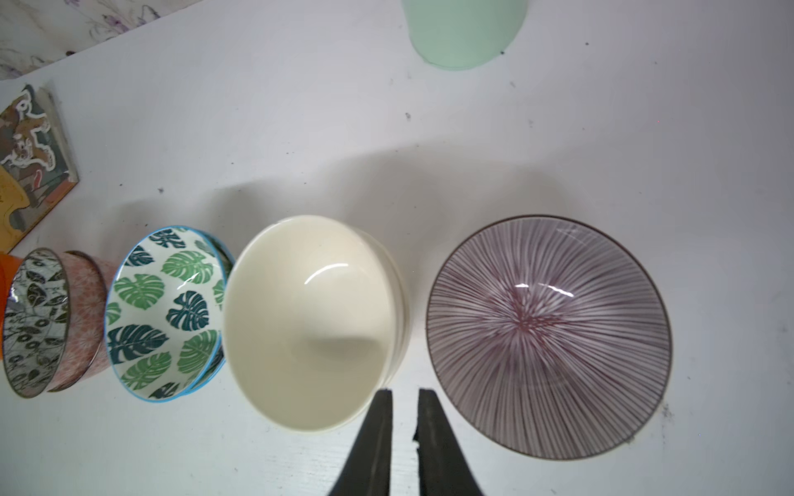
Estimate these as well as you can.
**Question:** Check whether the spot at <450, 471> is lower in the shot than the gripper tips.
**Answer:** yes

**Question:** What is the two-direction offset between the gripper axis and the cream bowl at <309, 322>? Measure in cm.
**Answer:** 6.8 cm left; 5.2 cm down

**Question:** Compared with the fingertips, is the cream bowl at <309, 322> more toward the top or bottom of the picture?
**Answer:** top

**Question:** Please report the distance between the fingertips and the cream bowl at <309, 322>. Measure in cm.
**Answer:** 13.1 cm

